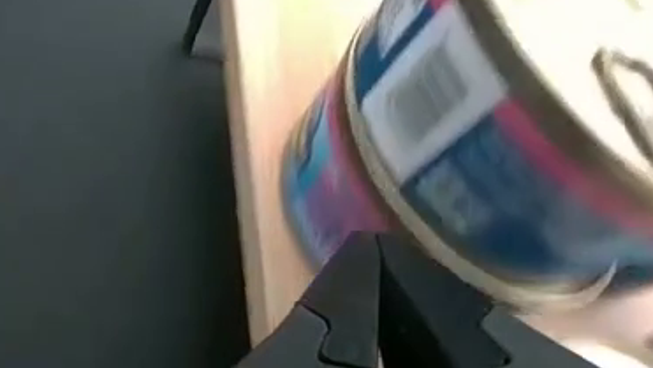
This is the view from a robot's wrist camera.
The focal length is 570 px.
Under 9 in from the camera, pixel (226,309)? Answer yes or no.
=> Yes.
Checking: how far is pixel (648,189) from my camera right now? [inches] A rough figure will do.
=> 4
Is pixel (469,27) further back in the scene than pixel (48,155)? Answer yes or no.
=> No.
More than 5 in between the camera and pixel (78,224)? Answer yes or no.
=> Yes.
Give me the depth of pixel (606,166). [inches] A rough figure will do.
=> 4
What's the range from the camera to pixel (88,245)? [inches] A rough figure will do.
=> 7
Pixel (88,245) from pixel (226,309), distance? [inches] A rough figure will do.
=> 2
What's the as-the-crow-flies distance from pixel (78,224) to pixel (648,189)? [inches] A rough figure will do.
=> 6
